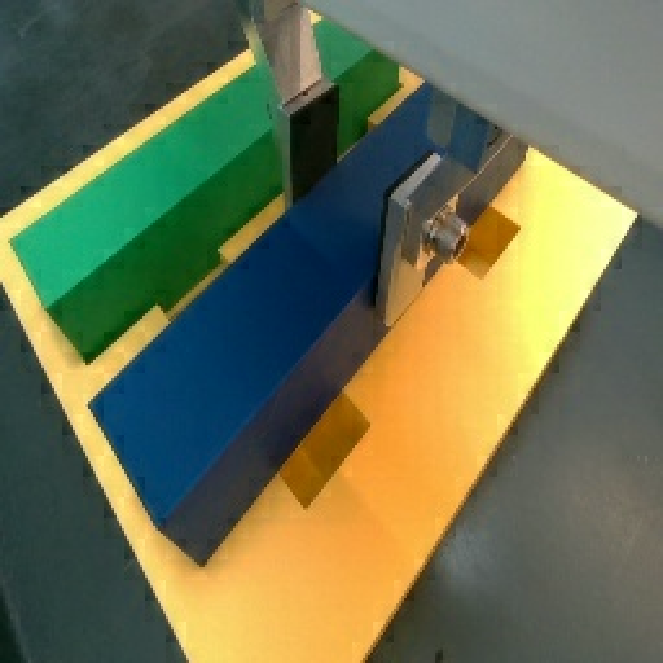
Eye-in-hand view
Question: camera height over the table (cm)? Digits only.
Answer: 18.6

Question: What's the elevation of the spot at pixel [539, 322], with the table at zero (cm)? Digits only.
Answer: 5.1

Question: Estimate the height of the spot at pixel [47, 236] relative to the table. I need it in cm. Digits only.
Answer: 7.1

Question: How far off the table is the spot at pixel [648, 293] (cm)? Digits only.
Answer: 0.0

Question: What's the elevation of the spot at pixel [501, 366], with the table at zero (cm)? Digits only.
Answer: 5.1

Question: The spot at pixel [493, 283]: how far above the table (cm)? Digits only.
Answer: 5.0

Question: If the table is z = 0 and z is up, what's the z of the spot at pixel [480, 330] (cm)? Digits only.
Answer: 5.1

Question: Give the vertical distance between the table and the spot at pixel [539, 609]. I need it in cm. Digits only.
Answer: 0.0

